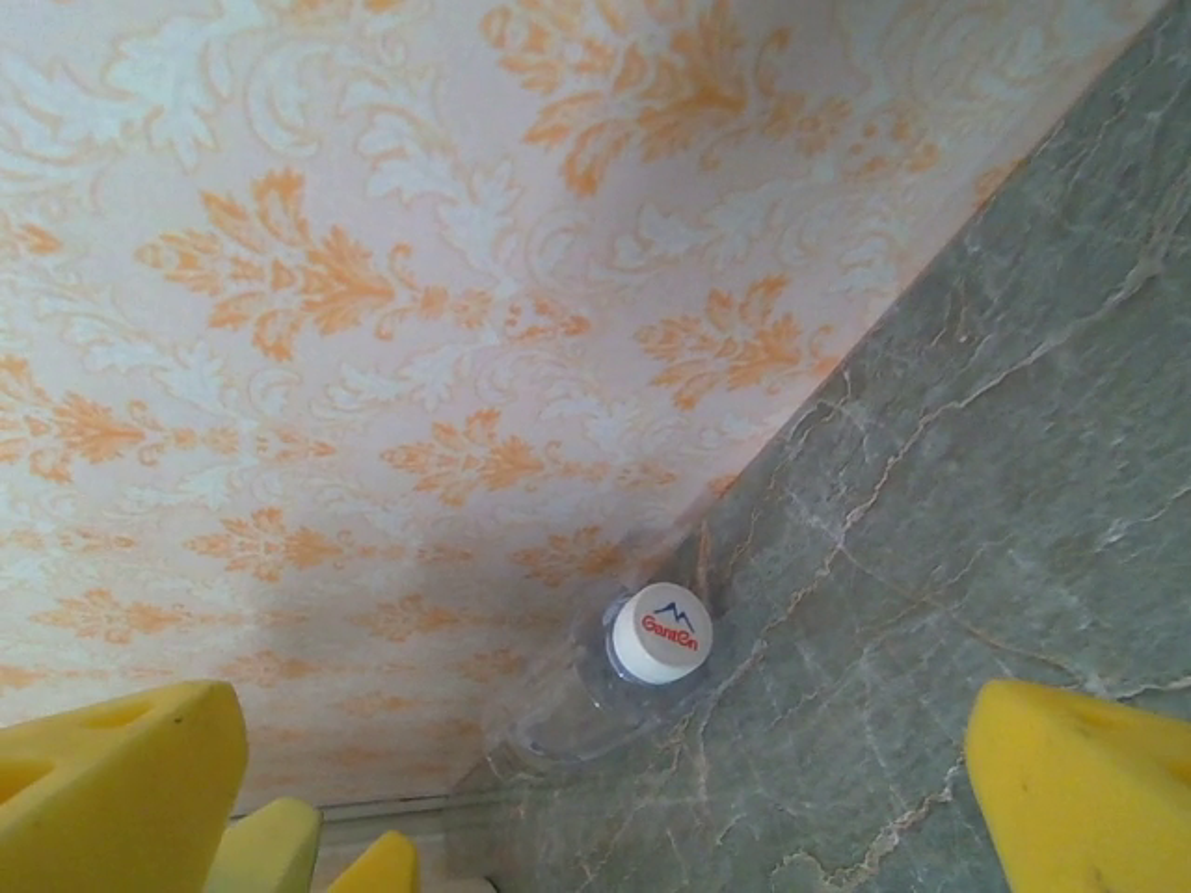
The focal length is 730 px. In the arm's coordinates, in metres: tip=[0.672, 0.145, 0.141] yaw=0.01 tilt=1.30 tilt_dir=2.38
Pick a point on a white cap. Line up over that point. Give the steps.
White cap: pixel (663, 624)
Spot straight below the gripper: (1174, 694)
Offset right in the image ~ -0.139 m
Offset up in the image ~ 0.018 m
Image right, in the arm's axes = (cos(yaw), sin(yaw)) = (cos(0.01), sin(0.01)) = (1.000, 0.010)
Image up, in the arm's axes = (-sin(yaw), cos(yaw)) = (-0.010, 1.000)
Move = offset right * image right + offset up * image up = -0.139 * (1.000, 0.010) + 0.018 * (-0.010, 1.000) = (-0.139, 0.017) m
Target = tip + move = (0.672, 0.145) + (-0.139, 0.017) = (0.533, 0.162) m
Length of the move = sqrt((-0.139)**2 + 0.017**2) = 0.140 m
Lined up to begin with (within 0.02 m)? 0.140 >= 0.02, so no
